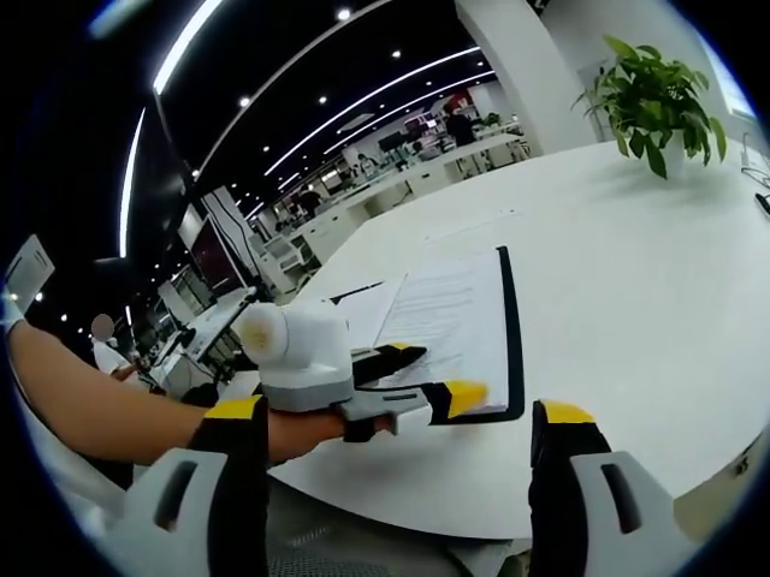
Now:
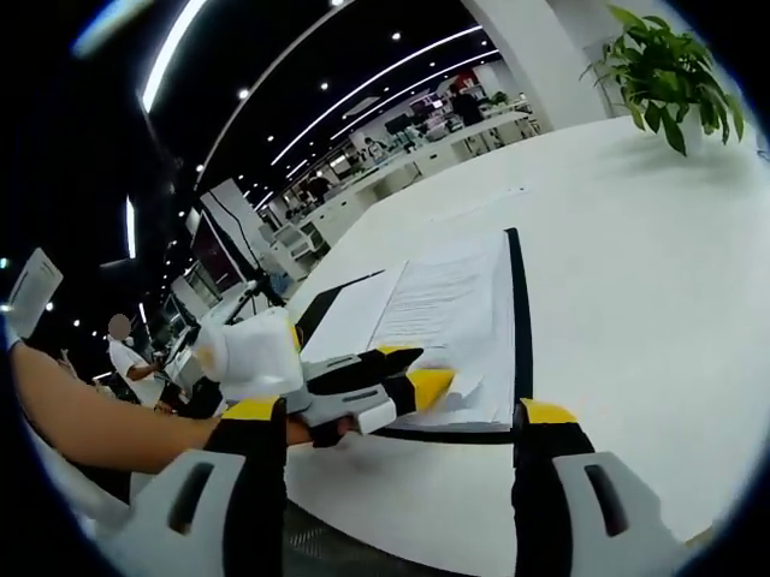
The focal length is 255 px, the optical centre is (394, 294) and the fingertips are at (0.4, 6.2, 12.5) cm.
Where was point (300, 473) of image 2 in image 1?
[321, 468]
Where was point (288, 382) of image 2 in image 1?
[338, 372]
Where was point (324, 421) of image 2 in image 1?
[363, 416]
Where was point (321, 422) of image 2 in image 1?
[360, 417]
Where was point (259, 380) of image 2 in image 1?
[313, 367]
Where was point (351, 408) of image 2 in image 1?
[391, 407]
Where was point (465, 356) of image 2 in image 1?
[463, 355]
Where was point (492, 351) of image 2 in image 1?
[487, 351]
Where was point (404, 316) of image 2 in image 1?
[406, 322]
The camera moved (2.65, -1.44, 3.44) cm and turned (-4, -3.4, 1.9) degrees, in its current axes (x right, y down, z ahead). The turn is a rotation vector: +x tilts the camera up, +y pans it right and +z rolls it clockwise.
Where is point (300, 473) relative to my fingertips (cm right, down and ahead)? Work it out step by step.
In image 1: (321, 468)
Lens distortion: too large to triangulate
Depth ≈ 22.3 cm
Right of the camera ≈ -10.8 cm
Down from the camera ≈ 20.4 cm
Offset = (right, down, depth) - fingertips = (-10.8, 20.4, 22.3) - (0.4, 6.2, 12.5) = (-11.2, 14.2, 9.8) cm
Would the fingertips close on that exact spot? no
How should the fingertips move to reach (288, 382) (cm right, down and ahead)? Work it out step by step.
In image 1: (338, 372)
Lens distortion: too large to triangulate
Depth ≈ 14.7 cm
Right of the camera ≈ -6.9 cm
Down from the camera ≈ 5.7 cm
Offset = (right, down, depth) - fingertips = (-6.9, 5.7, 14.7) - (0.4, 6.2, 12.5) = (-7.3, -0.5, 2.2) cm
Would the fingertips close on that exact spot? no
